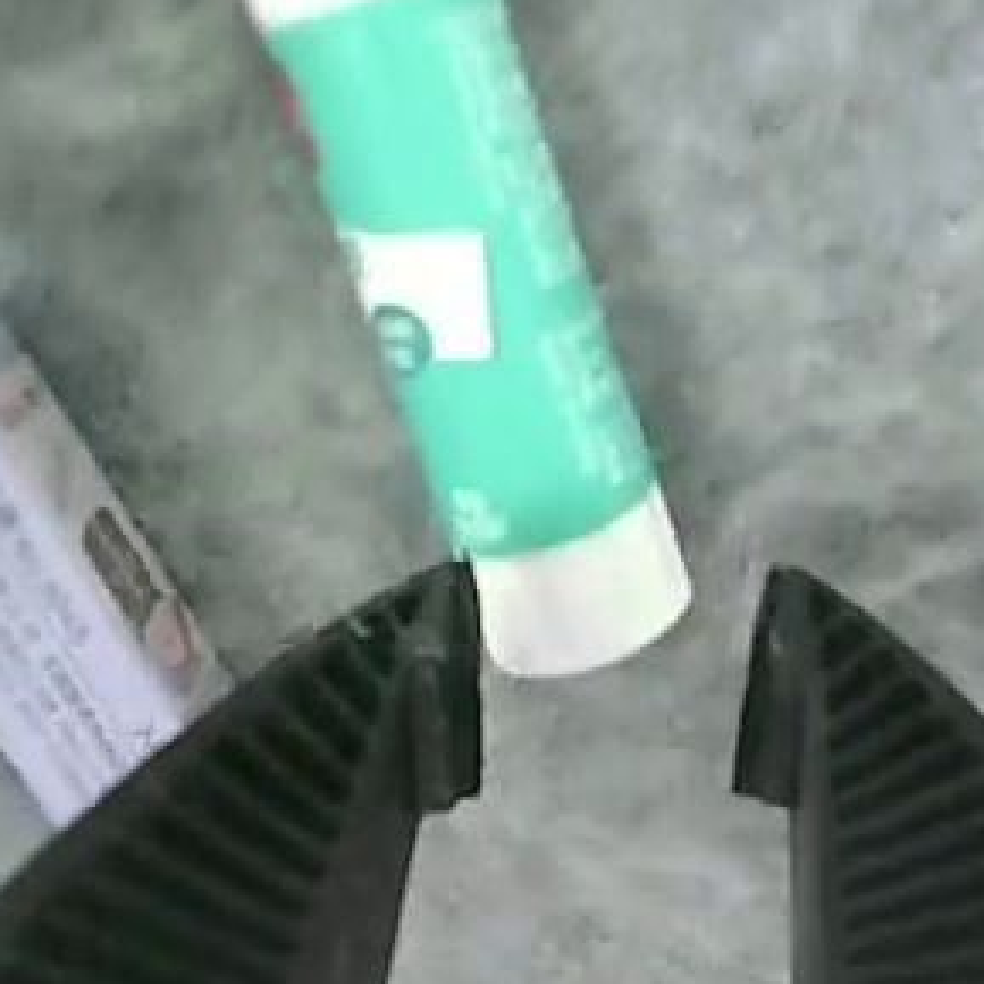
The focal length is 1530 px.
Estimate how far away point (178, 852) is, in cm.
9.6
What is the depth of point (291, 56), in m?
0.126
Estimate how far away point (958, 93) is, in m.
0.145
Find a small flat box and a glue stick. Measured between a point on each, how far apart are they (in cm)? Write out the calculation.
Small flat box: at (11, 543), depth ≈ 13.2 cm
Glue stick: at (454, 205), depth ≈ 12.7 cm
Difference in the image plane ≈ 4.8 cm
Depth difference = 13.2 - 12.7 = 0.5 cm
Distance = √(difference in the image plane² + depth difference²) = √(4.8² + 0.5²) = 4.8 cm
